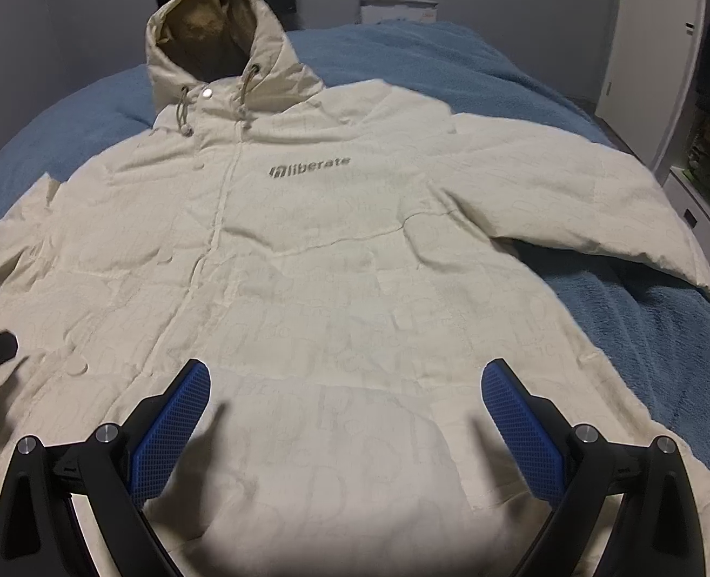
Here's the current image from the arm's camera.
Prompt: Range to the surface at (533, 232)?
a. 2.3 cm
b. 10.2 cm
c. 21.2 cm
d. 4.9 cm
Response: c

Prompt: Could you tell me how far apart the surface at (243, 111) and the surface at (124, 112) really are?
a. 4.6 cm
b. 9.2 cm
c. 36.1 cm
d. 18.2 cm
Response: c

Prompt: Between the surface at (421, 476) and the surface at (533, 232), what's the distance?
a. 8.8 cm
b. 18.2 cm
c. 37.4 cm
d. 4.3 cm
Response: b

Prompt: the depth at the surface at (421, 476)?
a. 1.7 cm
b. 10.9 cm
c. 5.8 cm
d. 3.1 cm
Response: b

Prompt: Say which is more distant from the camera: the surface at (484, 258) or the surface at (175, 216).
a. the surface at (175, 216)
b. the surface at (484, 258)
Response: a

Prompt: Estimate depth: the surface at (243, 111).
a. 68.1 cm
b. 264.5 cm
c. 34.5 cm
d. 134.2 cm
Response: c

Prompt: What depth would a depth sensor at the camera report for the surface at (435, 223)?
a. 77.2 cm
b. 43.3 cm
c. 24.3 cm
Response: c

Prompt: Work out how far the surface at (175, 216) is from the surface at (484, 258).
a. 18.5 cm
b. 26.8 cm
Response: b

